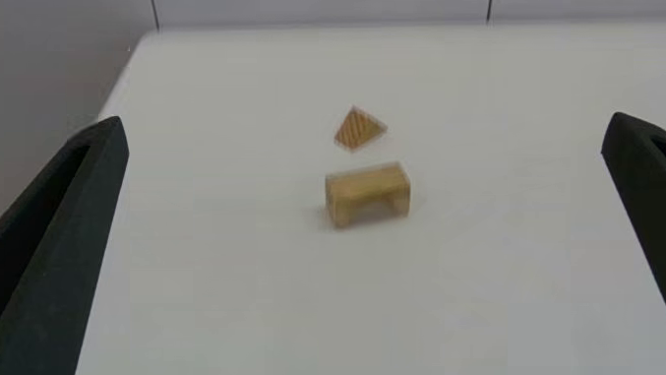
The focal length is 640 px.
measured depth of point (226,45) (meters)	0.719
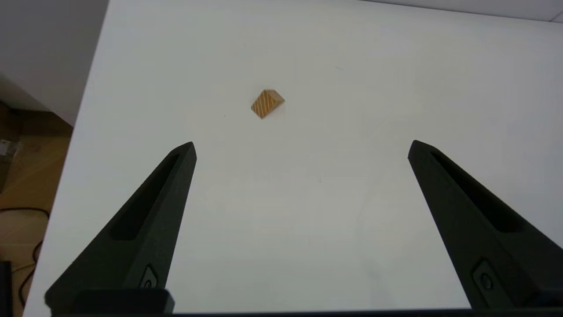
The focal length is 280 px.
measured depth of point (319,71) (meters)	0.452
